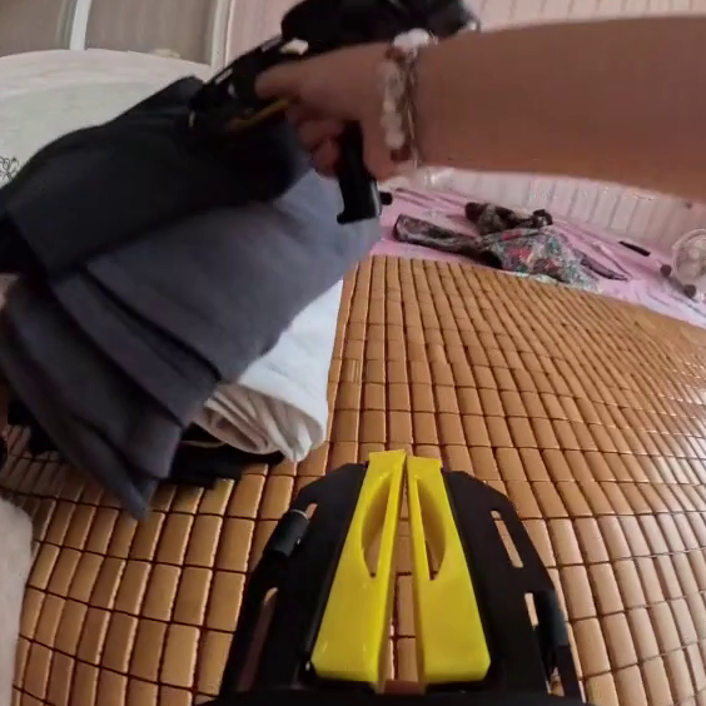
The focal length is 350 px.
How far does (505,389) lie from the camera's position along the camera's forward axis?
35.5 cm

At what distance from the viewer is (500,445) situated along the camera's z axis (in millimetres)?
286

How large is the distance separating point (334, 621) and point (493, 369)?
1.207 ft

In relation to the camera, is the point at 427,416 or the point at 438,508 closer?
the point at 438,508

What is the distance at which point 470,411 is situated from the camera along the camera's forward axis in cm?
32.3

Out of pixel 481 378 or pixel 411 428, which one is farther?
pixel 481 378

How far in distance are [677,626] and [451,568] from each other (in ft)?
0.85

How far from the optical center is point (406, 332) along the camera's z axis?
0.45 metres

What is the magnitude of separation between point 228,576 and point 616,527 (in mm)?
299

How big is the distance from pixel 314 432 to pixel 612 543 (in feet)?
0.80

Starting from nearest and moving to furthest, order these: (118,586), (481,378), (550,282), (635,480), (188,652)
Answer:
(188,652)
(118,586)
(635,480)
(481,378)
(550,282)

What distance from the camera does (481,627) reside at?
0.169 feet

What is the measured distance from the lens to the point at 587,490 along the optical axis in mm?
240

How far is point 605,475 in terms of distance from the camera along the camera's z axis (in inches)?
10.00

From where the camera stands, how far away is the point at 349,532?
80 mm

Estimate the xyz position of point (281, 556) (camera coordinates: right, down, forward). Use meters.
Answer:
(-0.019, 0.046, 0.073)

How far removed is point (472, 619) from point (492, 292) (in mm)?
592

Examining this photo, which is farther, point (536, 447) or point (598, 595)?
point (536, 447)

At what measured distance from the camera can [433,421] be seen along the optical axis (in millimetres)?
310

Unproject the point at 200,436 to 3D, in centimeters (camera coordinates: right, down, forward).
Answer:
(-11.1, 5.4, 24.0)

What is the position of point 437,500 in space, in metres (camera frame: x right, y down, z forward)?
(0.023, 0.041, 0.090)

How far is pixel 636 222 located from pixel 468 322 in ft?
6.05

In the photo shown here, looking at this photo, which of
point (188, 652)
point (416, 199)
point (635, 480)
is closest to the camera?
point (188, 652)
